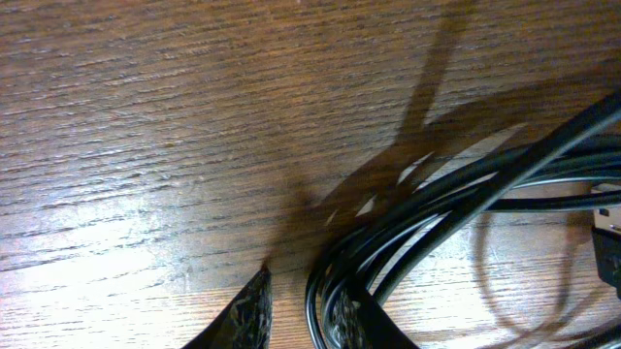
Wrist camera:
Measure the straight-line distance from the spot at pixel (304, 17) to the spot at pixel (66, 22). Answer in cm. 4.7 centimetres
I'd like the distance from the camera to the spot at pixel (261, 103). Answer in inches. 2.8 inches
